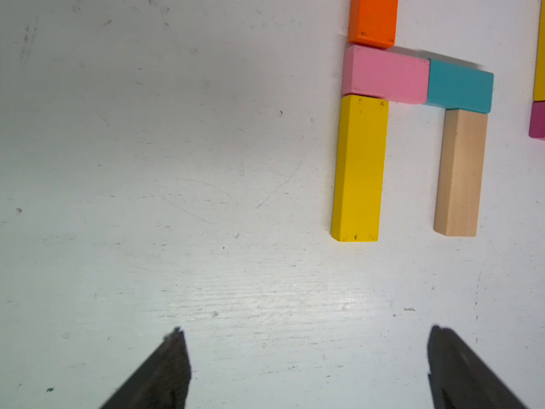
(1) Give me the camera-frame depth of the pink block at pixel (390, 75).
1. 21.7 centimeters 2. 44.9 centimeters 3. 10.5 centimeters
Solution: 1
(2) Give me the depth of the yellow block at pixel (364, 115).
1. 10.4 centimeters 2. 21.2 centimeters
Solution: 2
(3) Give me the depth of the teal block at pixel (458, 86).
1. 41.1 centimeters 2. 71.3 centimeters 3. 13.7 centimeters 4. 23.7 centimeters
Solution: 4
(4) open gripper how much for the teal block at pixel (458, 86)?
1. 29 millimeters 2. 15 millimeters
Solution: 1
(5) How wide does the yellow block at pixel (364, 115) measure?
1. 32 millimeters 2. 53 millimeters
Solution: 1
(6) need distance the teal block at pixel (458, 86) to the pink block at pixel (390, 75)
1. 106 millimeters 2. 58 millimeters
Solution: 2
